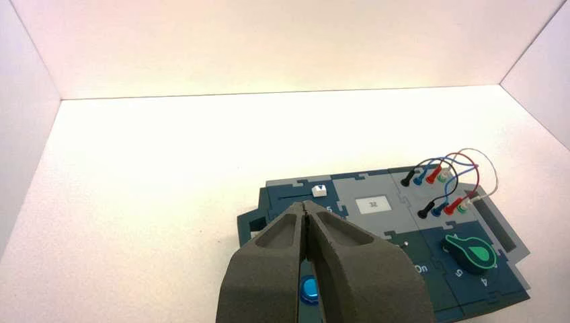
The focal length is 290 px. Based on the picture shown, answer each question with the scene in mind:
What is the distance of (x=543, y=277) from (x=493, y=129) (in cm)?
36.8

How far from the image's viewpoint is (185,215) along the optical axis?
46.8 centimetres

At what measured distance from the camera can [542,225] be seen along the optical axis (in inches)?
21.38

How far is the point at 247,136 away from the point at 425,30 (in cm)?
46.2

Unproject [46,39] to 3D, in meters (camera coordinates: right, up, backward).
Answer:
(-0.416, 0.218, -0.505)

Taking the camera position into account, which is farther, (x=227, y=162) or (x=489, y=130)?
(x=489, y=130)

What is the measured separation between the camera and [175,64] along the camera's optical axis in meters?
0.588

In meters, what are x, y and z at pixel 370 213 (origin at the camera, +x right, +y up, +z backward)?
(0.122, -0.070, -0.411)

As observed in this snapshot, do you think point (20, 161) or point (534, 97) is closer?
point (20, 161)

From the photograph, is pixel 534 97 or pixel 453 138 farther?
pixel 534 97

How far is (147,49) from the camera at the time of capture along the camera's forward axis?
1.813 ft

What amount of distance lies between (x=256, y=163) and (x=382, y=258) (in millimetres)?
480

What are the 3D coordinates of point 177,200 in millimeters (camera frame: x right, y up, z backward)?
(-177, -61, -483)

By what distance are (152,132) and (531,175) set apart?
0.800 metres

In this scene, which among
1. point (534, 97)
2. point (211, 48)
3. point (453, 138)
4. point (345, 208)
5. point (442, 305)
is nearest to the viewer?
point (442, 305)

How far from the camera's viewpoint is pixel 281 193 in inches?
16.23

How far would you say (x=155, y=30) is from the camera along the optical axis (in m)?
0.529

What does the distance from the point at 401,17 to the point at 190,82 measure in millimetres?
467

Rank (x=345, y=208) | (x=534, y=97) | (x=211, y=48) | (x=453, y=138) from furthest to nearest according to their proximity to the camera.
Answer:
(x=534, y=97), (x=453, y=138), (x=211, y=48), (x=345, y=208)

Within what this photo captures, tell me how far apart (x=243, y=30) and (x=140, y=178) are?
1.101ft

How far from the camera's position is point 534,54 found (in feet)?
2.382

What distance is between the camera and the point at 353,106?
0.695 meters

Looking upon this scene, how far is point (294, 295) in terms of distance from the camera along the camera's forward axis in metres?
0.069
